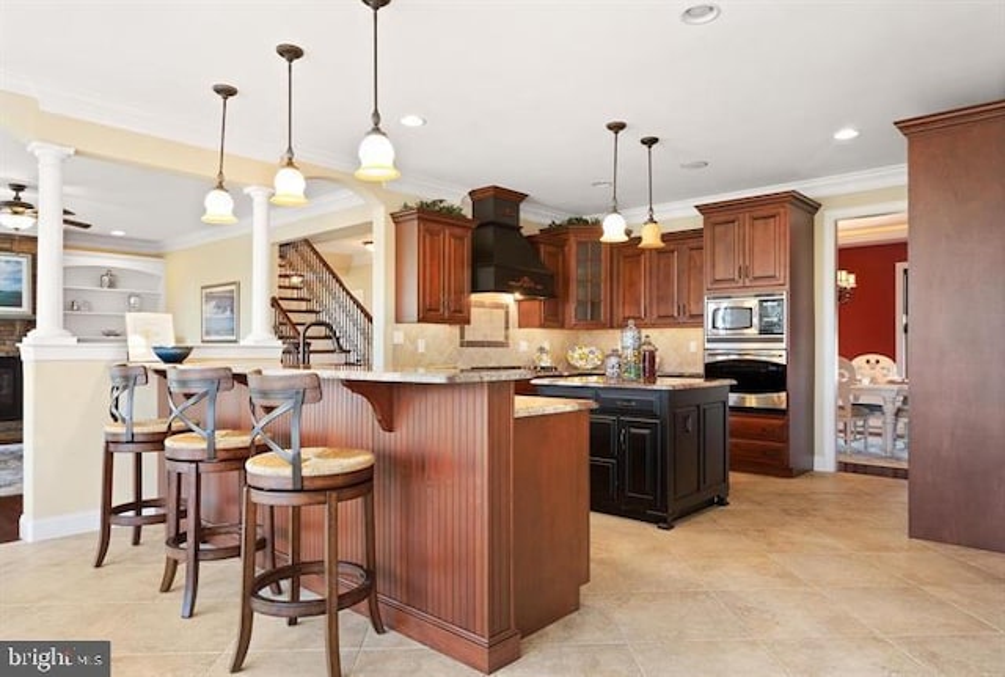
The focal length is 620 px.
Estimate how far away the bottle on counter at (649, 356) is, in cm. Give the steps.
Opposite edges: (648, 335), (649, 383)
Real size ≈ 34.7 cm
Size in the image = √((649 - 648)² + (383 - 335)²) = 48 px
Depth = focal length · real size / size in the image = 620 · 34.7 / 48 = 448.2 cm
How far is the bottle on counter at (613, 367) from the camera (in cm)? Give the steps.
Opposite edges: (612, 349), (613, 381)
Real size ≈ 24.0 cm
Size in the image = √((613 - 612)² + (381 - 349)²) = 32 px
Depth = focal length · real size / size in the image = 620 · 24.0 / 32 = 465.0 cm
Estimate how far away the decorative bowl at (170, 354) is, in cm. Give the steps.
Opposite edges: (152, 350), (192, 350)
Real size ≈ 25.6 cm
Size in the image = 192 - 152 = 40 px
Depth = focal length · real size / size in the image = 620 · 25.6 / 40 = 396.8 cm
